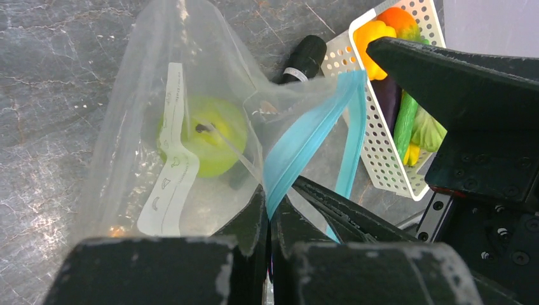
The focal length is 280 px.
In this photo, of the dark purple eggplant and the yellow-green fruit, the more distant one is the dark purple eggplant.
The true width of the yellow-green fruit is 7.0 centimetres.
